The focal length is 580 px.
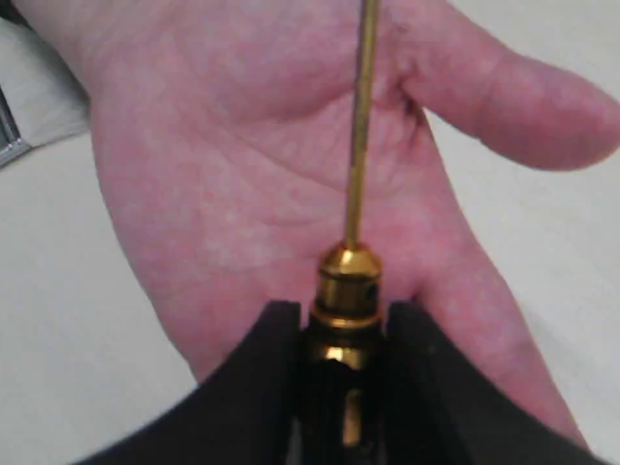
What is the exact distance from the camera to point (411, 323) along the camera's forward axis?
10.0 centimetres

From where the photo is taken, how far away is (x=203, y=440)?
6.7cm

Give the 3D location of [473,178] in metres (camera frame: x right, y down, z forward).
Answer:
(0.084, -0.028, 0.292)

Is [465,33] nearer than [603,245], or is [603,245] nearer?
[465,33]

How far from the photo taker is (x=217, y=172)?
0.440 ft

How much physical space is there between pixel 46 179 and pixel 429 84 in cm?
28.8

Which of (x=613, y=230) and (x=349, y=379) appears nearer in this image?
(x=349, y=379)

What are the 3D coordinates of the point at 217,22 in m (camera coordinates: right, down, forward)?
(-0.020, -0.046, 0.127)

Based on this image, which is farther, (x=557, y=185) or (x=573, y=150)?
(x=557, y=185)

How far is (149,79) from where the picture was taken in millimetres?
137

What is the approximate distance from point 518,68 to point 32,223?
0.985ft

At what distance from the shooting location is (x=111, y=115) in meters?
0.14

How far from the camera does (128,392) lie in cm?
28.7

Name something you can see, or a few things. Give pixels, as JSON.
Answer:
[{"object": "gold ring", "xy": [349, 284]}]

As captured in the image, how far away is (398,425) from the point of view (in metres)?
0.07

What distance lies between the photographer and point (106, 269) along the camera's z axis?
1.032 feet

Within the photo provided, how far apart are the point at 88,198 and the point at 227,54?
23.4 centimetres

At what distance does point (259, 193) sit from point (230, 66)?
2.9cm
